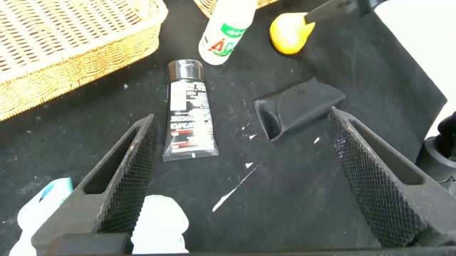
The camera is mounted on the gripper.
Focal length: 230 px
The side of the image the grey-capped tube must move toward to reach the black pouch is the right.
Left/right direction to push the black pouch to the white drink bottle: left.
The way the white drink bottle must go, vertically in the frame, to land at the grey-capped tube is down.
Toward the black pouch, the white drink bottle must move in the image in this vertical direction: down.
